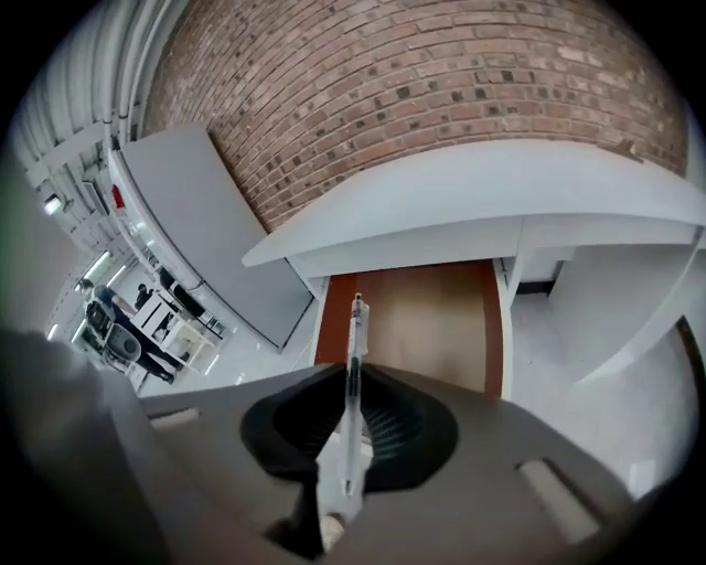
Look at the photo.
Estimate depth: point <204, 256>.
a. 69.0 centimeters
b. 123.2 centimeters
a. 69.0 centimeters
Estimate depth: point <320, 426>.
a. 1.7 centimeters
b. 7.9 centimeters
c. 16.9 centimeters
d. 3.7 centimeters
b. 7.9 centimeters
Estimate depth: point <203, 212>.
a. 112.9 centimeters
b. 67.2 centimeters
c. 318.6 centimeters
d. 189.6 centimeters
b. 67.2 centimeters
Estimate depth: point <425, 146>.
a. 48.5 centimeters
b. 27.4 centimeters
a. 48.5 centimeters
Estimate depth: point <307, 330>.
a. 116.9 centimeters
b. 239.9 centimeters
a. 116.9 centimeters
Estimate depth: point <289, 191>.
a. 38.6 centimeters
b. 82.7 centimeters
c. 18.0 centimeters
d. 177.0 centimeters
b. 82.7 centimeters
